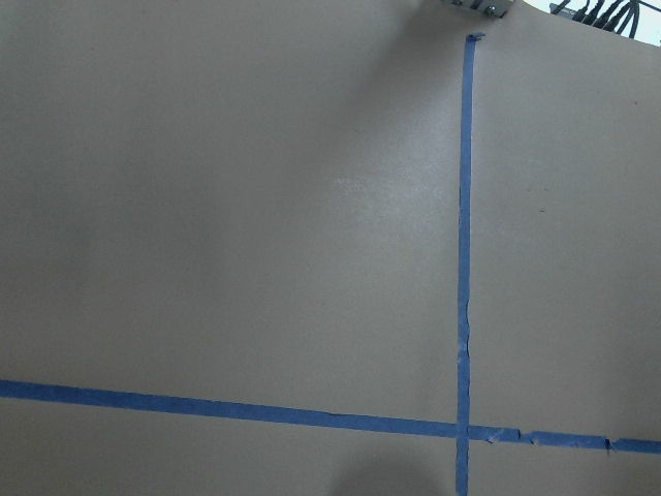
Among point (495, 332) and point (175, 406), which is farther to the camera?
point (495, 332)

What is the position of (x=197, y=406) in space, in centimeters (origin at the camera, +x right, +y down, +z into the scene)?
(-8.7, 10.2, 31.5)

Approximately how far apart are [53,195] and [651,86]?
55.8cm

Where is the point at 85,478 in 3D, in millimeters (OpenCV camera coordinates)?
(-149, 138, 290)

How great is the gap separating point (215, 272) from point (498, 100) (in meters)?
0.30

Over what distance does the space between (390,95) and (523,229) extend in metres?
0.16

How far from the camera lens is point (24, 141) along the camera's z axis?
33.0 centimetres

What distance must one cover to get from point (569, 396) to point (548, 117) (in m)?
0.25

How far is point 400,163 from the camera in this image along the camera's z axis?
0.40 metres

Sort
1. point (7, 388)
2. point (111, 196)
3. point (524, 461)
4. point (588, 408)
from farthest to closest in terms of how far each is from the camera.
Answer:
1. point (588, 408)
2. point (524, 461)
3. point (111, 196)
4. point (7, 388)

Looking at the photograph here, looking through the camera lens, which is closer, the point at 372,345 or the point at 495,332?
the point at 372,345

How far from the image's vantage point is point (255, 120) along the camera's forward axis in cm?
37.5

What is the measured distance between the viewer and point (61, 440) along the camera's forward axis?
0.29 m

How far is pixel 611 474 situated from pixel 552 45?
1.274ft

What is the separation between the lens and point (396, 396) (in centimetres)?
34.8

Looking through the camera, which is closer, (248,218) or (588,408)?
(248,218)

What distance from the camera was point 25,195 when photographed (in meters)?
0.32

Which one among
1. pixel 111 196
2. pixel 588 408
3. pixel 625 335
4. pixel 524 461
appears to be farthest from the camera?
pixel 625 335

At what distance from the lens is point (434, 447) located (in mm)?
346

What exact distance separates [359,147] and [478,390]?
211mm

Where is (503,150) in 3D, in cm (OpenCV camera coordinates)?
(15.2, -8.9, 42.5)

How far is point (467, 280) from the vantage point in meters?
0.39

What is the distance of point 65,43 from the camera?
1.161 feet
